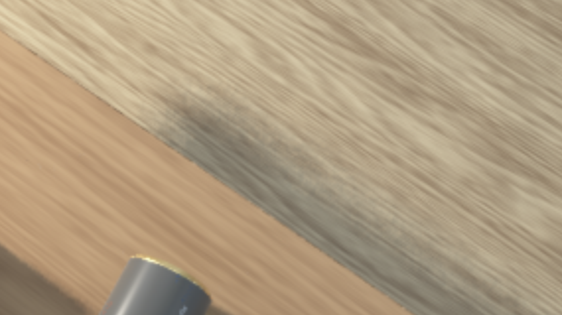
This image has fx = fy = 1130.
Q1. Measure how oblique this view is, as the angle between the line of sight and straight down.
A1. ~22°.

